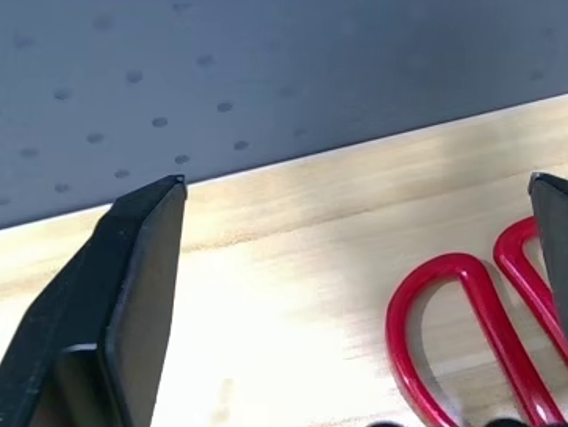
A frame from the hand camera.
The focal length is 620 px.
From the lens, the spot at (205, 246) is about 27.2 cm away.
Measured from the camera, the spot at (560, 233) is 11.1 cm away.
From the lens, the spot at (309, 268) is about 25.7 cm away.
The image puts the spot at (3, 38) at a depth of 18.7 cm.
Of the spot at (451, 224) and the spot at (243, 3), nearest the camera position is the spot at (243, 3).
